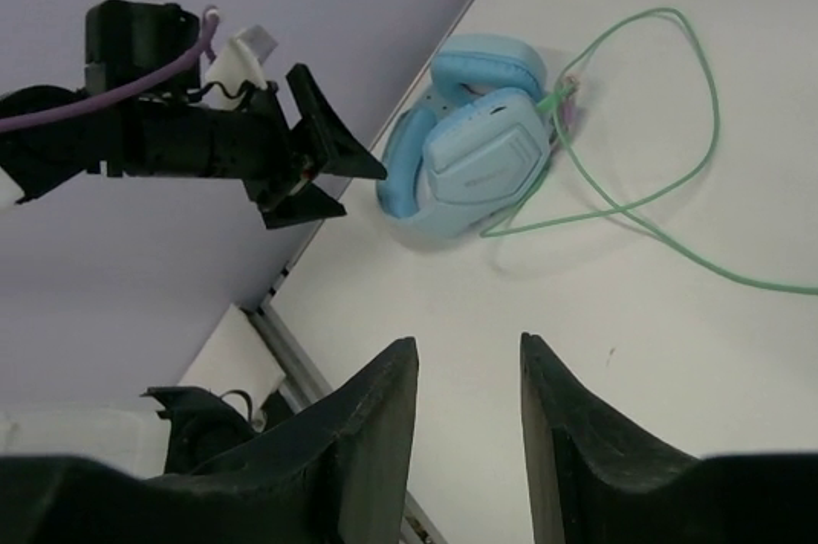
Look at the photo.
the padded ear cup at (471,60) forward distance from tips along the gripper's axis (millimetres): 399
